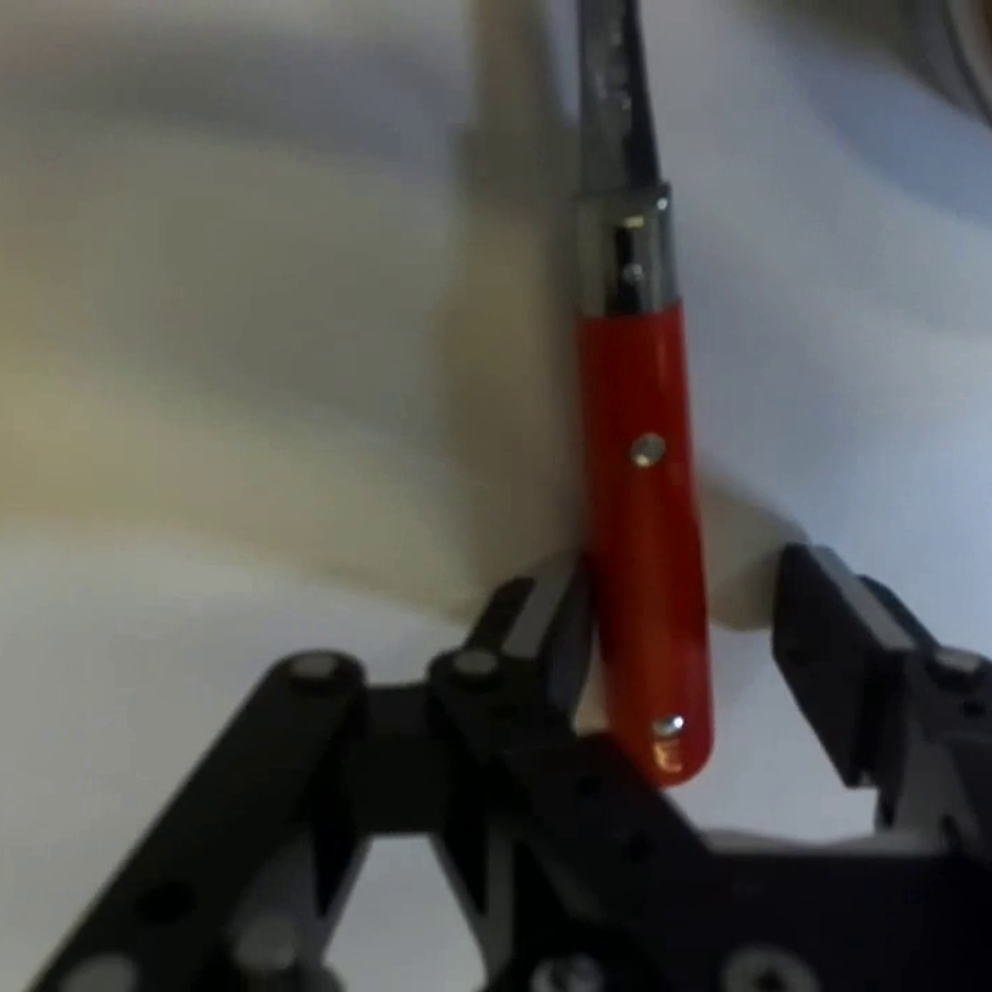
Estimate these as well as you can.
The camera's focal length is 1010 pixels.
From this photo, how wide is the red handle? roughly 16 mm
